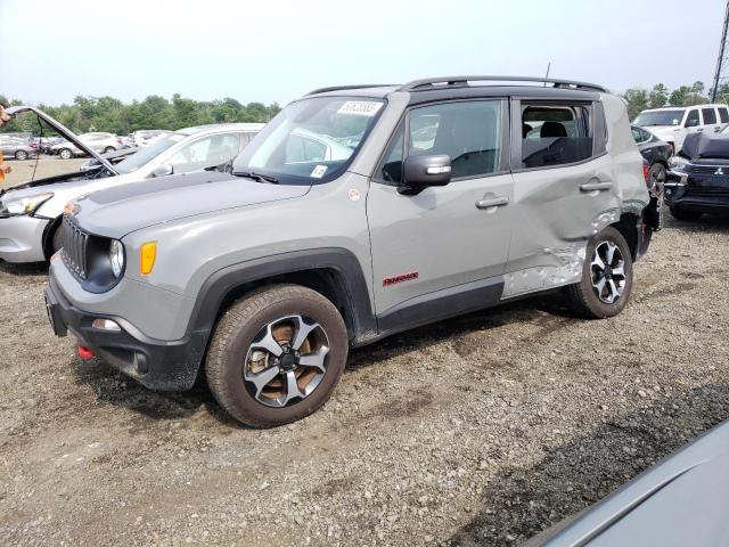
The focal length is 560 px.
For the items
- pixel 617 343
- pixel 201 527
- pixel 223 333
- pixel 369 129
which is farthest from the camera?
pixel 617 343

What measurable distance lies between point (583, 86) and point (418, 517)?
365 cm

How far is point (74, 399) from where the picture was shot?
3.56 m

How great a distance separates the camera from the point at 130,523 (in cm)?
246

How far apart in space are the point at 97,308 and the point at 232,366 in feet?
2.43

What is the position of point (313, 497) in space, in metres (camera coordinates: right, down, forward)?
(-0.23, 1.03, 2.60)

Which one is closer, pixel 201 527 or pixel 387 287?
pixel 201 527

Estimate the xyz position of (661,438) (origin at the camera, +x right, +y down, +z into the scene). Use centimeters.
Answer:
(156, 87, 297)

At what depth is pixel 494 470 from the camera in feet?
9.04

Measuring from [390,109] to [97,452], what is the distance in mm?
2536

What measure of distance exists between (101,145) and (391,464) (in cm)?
3893

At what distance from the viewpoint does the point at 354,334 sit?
333 cm

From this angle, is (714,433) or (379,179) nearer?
(714,433)

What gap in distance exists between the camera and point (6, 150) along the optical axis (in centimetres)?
3453

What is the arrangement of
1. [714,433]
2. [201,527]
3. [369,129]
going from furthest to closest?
[369,129] > [201,527] > [714,433]

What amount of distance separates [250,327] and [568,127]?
292 centimetres

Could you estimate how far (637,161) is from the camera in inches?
183

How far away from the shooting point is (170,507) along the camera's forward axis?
256 cm

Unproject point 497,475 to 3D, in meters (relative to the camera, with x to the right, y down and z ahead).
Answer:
(0.64, 0.97, 2.71)

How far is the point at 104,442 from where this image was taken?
308 cm

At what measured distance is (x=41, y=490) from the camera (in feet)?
8.86

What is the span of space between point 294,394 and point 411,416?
70 cm

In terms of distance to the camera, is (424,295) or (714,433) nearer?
(714,433)
